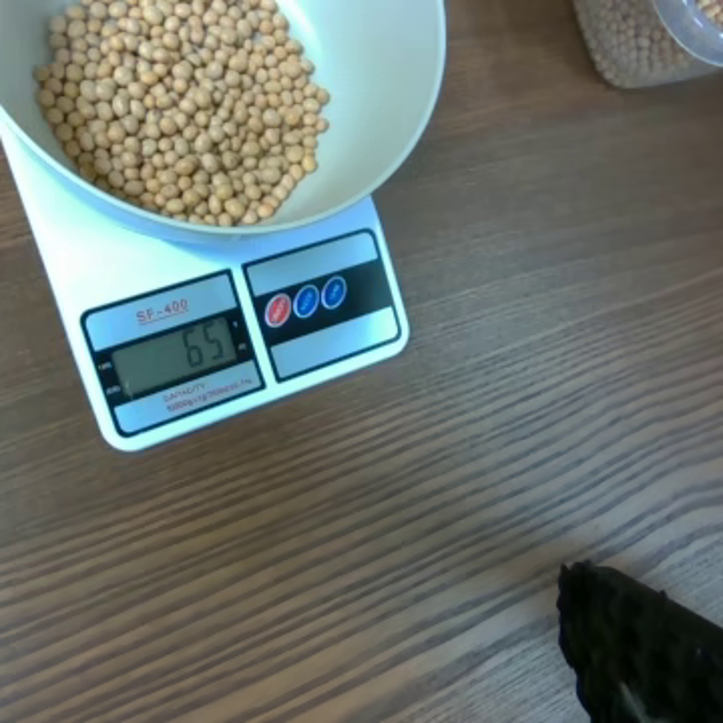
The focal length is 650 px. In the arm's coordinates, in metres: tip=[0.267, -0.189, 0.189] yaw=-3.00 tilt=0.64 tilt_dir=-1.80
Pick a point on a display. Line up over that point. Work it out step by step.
Display: at (177, 354)
Going straight down, the gripper lands at: (151, 496)
Error right in the image ~ 0.007 m
Error up in the image ~ 0.062 m
Image right, in the arm's axes = (cos(yaw), sin(yaw)) = (cos(-3.00), sin(-3.00)) = (-0.990, -0.141)
Image up, in the arm's axes = (-sin(yaw), cos(yaw)) = (0.141, -0.990)
Move = error right * image right + error up * image up = 0.007 * (-0.990, -0.141) + 0.062 * (0.141, -0.990) = (0.002, -0.062) m
Goal = tip + move = (0.267, -0.189) + (0.002, -0.062) = (0.269, -0.251) m
Distance to move = sqrt(0.002**2 + (-0.062)**2) = 0.062 m
Already lined up (within 0.02 m)? 0.062 >= 0.02, so no
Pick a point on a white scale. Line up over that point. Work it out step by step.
White scale: at (213, 328)
Going straight down, the gripper lands at: (151, 496)
Error right in the image ~ 0.023 m
Error up in the image ~ 0.074 m
Image right, in the arm's axes = (cos(yaw), sin(yaw)) = (cos(-3.00), sin(-3.00)) = (-0.990, -0.141)
Image up, in the arm's axes = (-sin(yaw), cos(yaw)) = (0.141, -0.990)
Move = error right * image right + error up * image up = 0.023 * (-0.990, -0.141) + 0.074 * (0.141, -0.990) = (-0.012, -0.077) m
Goal = tip + move = (0.267, -0.189) + (-0.012, -0.077) = (0.255, -0.266) m
Distance to move = sqrt((-0.012)**2 + (-0.077)**2) = 0.078 m
Already lined up (within 0.02 m)? 0.078 >= 0.02, so no
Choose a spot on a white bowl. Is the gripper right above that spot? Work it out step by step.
White bowl: at (374, 41)
Going straight down, the gripper lands at: (151, 496)
Error right in the image ~ 0.076 m
Error up in the image ~ 0.187 m
Image right, in the arm's axes = (cos(yaw), sin(yaw)) = (cos(-3.00), sin(-3.00)) = (-0.990, -0.141)
Image up, in the arm's axes = (-sin(yaw), cos(yaw)) = (0.141, -0.990)
Move = error right * image right + error up * image up = 0.076 * (-0.990, -0.141) + 0.187 * (0.141, -0.990) = (-0.049, -0.196) m
Goal = tip + move = (0.267, -0.189) + (-0.049, -0.196) = (0.218, -0.385) m
Distance to move = sqrt((-0.049)**2 + (-0.196)**2) = 0.202 m
Lined up (within 0.02 m)? 0.202 >= 0.02, so no
